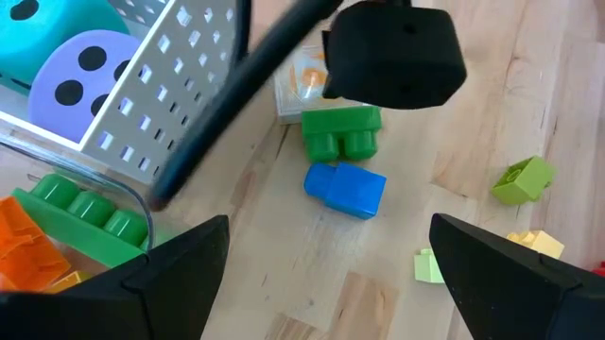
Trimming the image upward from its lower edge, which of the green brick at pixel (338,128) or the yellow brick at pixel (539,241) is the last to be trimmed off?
the green brick
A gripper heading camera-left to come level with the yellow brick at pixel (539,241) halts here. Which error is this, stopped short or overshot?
overshot
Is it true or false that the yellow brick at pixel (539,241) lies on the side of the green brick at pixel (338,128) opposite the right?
false
